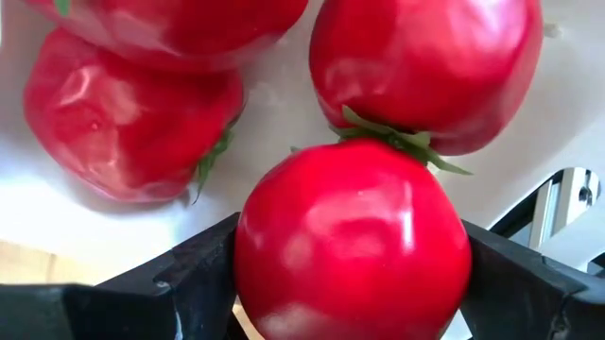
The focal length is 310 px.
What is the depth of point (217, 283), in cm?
8.2
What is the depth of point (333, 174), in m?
0.075
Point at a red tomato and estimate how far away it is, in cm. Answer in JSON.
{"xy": [354, 246], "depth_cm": 6.8}
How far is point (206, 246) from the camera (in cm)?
7.9
